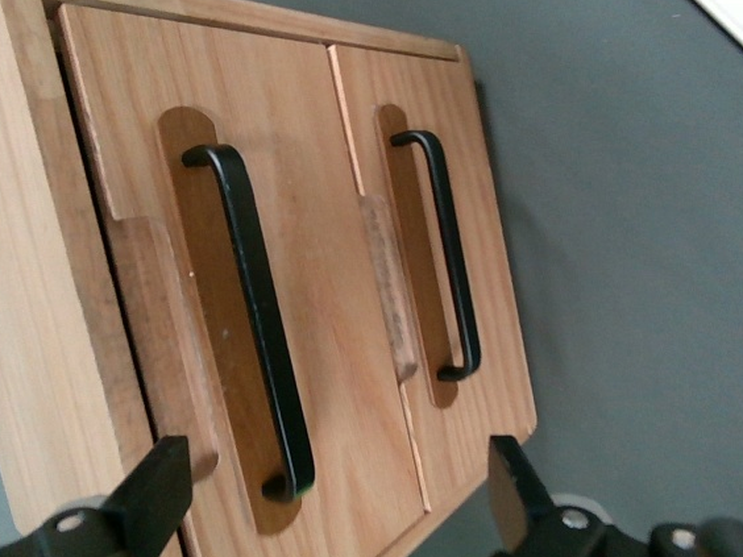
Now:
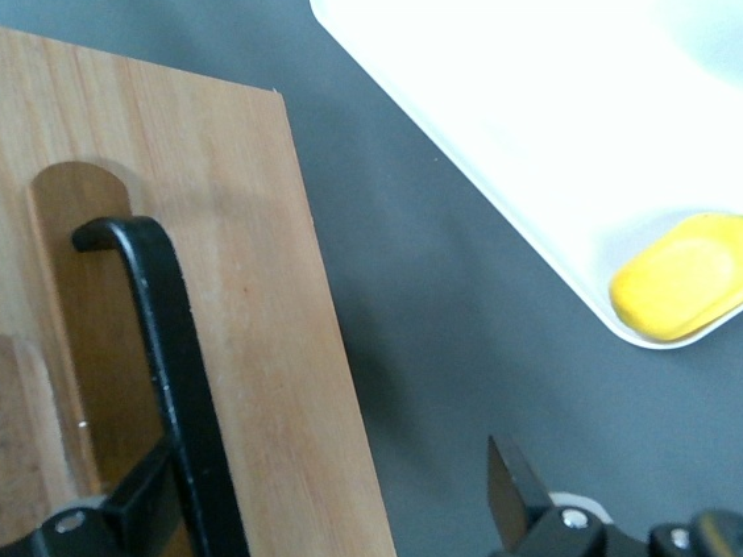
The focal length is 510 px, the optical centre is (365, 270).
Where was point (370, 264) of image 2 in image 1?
[571, 144]
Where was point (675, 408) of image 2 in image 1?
out of view
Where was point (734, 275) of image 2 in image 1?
out of view
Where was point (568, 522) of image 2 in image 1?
on the gripper
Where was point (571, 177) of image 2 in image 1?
out of view
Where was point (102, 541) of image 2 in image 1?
on the gripper
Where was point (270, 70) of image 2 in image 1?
out of view
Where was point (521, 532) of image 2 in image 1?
on the gripper
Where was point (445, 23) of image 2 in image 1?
out of view
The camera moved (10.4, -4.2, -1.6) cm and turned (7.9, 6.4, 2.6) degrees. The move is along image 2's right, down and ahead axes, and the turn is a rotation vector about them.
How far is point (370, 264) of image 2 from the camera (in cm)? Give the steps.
Match in image 1: (571, 144)
Lens distortion: small
Without the rotation = (571, 144) rotated by (-7.9, -6.4, -2.6) degrees = (499, 212)
Shift in x = 499 - 370 = 129 px
Pixels from centre = 499 - 365 = 134 px
Depth = (focal length * move right - pixels from centre * move ahead) / shift = (510 * 10.4 - 134 * (-1.6)) / 129 = (5304 - (-214.4)) / 129 = 5518.4 / 129 = 42.8 cm
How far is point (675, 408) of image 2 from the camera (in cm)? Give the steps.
Match in image 1: out of view, so can't triangulate
Depth by eye ~ 30.8 cm
